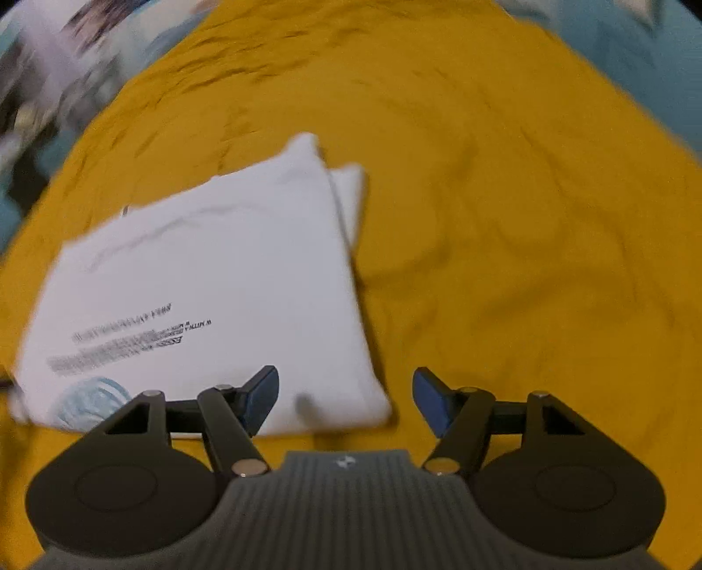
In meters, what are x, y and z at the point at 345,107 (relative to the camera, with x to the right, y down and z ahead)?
(-0.004, -0.260, 0.400)

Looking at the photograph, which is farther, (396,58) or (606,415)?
(396,58)

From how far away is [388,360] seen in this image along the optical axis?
21.0 cm

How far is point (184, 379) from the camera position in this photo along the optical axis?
0.235m

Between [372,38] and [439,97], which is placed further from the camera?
[372,38]

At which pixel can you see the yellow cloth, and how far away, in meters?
(526, 219), 0.239 meters

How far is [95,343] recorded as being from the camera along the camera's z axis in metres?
0.278

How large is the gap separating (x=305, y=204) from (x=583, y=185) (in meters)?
0.273

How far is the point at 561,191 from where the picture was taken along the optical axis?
0.247 m

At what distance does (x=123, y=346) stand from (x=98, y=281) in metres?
0.142

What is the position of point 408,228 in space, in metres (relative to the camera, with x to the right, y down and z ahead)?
(0.049, -0.056, 0.264)

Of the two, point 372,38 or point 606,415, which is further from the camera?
point 372,38

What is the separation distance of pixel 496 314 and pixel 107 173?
77.6 centimetres

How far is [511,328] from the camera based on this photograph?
0.641 feet

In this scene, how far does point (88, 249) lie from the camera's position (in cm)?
37.8

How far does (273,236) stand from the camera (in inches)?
11.47

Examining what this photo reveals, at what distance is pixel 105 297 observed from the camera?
0.315 metres

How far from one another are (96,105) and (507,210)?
2.060 metres
